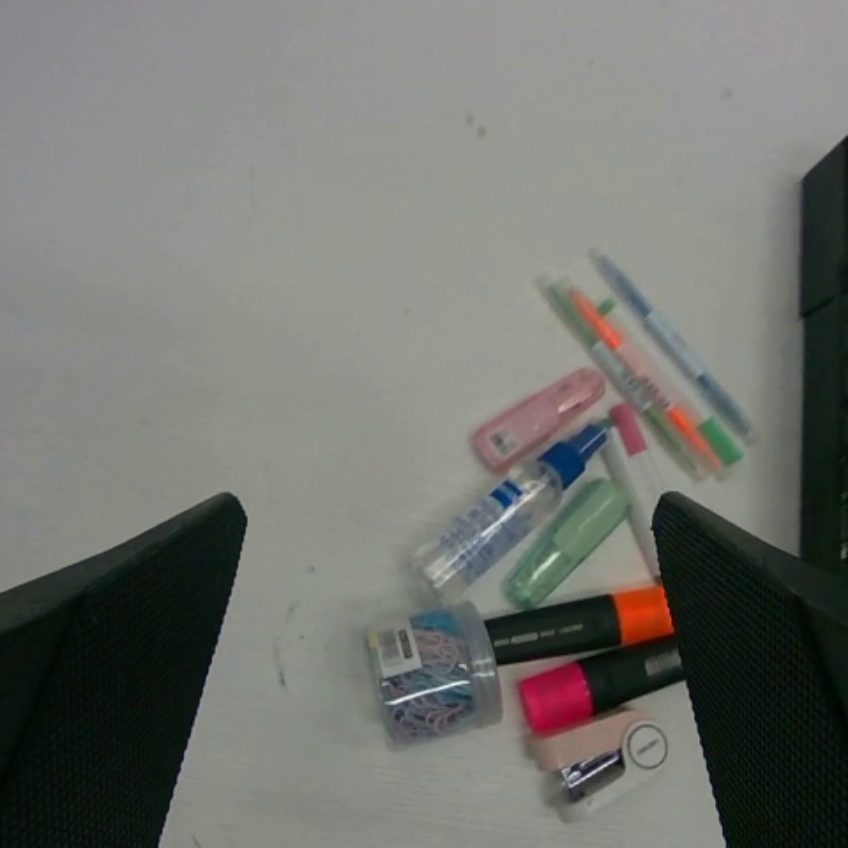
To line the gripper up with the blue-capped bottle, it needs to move 1.7 cm to the right.
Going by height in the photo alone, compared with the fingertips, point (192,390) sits higher.
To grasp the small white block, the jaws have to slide right.
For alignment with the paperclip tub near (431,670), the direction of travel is left.
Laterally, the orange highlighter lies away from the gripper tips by 6.4 cm to the right.
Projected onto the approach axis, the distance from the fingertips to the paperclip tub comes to 4.2 cm.
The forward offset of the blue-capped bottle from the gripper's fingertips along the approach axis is 12.0 cm.
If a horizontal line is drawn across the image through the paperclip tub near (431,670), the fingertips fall above it.
